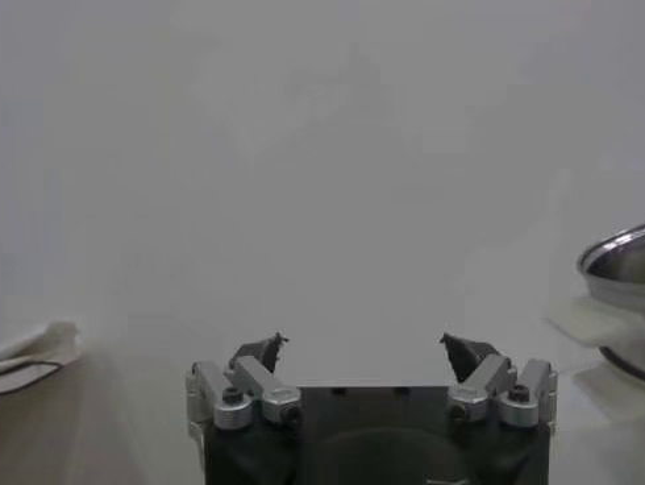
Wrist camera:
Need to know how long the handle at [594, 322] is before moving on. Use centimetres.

7.1 cm

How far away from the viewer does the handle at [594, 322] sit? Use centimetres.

32.2 cm

